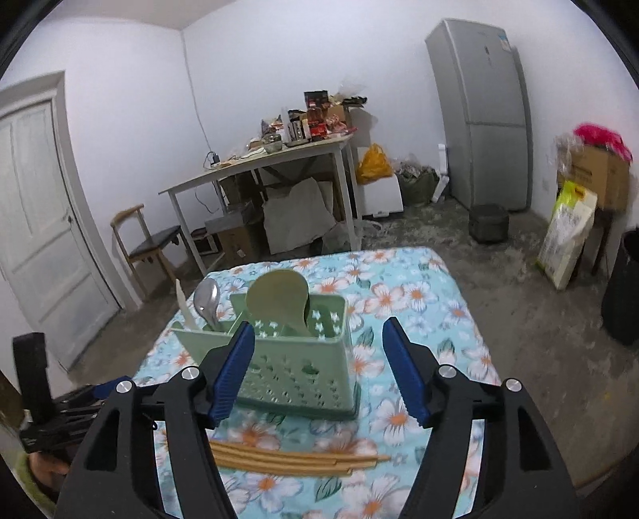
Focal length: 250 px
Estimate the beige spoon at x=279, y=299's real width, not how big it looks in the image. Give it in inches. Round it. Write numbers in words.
Two inches.
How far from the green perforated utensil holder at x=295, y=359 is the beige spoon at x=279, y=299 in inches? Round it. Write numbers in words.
Two inches.
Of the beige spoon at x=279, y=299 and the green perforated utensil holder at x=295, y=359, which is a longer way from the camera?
The beige spoon.
